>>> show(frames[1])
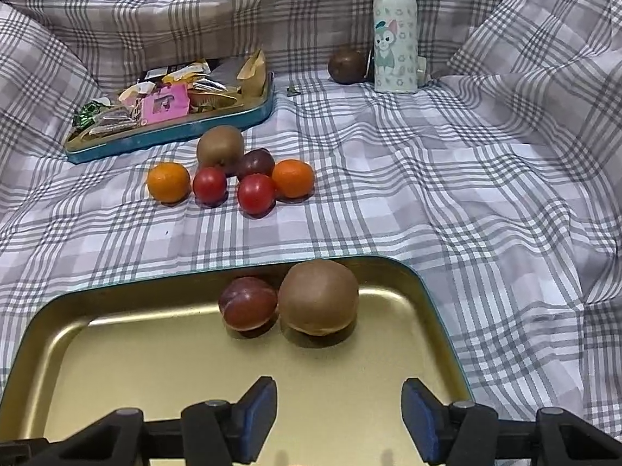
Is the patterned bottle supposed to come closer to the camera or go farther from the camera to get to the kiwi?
closer
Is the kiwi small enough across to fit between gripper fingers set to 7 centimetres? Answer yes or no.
yes
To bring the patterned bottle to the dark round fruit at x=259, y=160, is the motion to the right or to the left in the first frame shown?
left
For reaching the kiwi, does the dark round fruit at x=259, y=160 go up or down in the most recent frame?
down
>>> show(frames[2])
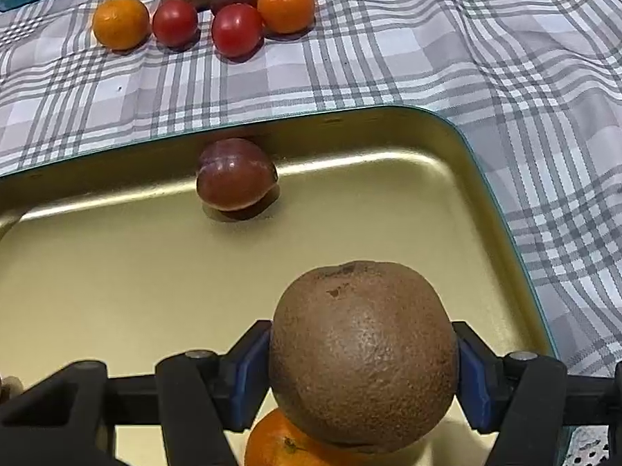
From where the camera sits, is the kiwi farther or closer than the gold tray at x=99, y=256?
closer
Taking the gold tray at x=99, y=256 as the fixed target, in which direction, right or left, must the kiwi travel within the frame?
left
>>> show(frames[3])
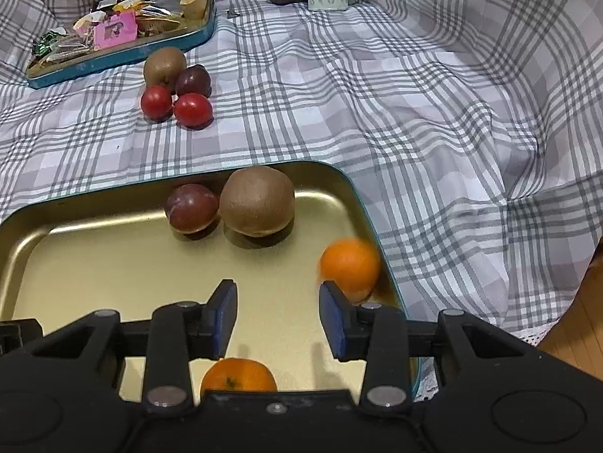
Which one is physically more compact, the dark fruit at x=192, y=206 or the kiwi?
the dark fruit
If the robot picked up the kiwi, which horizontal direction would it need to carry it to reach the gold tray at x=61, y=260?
left
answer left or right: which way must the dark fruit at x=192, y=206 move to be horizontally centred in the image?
right
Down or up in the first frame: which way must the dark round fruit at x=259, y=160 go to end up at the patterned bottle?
up
